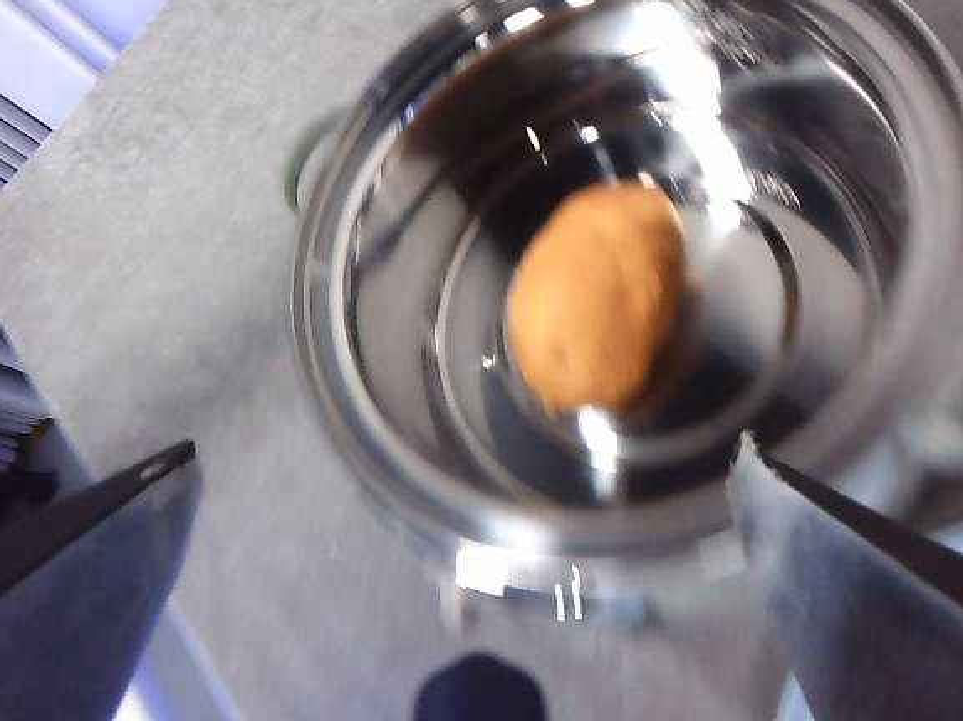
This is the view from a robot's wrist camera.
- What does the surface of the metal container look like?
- It is smooth and shiny, with bright reflections and circular rings.
- For this image, determine the depth of the golden-brown potato seen at (598, 295). Give it in millimetres.
- 277 mm
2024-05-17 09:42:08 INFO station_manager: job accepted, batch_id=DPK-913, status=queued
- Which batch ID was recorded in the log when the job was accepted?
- The log recorded the batch ID as DPK-913.
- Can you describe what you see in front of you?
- I see a shiny metal bowl or pot with a rounded orange-brown item inside it, resting on a grey surface. The tips of two dark gripper fingers reach in from the lower left and lower right, and the picture is a little blurry.
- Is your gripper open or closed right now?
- It is open.
- Measure the width of the golden-brown potato seen at (598, 295) from the image. Give it in millimetres.
- 66 mm
